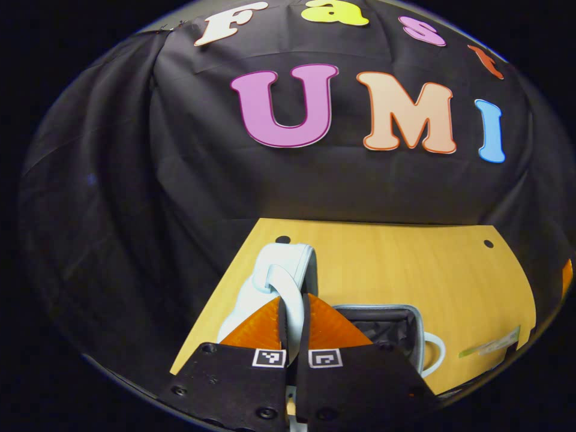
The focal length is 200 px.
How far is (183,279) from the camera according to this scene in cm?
77.0

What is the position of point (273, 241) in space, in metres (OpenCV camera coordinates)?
(-0.050, 0.101, 0.667)

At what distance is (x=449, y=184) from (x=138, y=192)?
1143mm

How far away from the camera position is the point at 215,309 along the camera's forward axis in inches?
17.09

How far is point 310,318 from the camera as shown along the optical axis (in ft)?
0.327

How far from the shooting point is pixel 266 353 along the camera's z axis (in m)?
0.063

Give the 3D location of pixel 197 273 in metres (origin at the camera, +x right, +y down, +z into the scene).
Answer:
(-0.449, 0.319, 0.836)

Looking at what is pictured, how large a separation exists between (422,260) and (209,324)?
0.656 meters

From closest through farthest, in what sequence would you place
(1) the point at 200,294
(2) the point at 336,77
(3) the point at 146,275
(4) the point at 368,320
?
(4) the point at 368,320
(2) the point at 336,77
(3) the point at 146,275
(1) the point at 200,294

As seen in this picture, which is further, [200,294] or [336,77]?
[200,294]

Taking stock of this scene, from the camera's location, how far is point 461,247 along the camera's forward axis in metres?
0.480

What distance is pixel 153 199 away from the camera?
24.51 inches

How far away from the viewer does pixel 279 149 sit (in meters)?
0.586

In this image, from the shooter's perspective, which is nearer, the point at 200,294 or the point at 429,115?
the point at 429,115

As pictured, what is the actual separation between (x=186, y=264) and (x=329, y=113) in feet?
2.941

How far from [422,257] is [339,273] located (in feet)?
0.953

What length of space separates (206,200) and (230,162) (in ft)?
0.720

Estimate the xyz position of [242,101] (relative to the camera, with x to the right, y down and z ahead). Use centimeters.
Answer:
(-14.9, -40.9, 49.6)

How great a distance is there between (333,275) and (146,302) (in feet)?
2.290

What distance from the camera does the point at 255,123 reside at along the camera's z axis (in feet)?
1.772

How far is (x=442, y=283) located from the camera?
0.388m

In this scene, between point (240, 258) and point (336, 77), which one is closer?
point (336, 77)

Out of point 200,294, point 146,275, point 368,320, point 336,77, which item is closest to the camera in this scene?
point 368,320
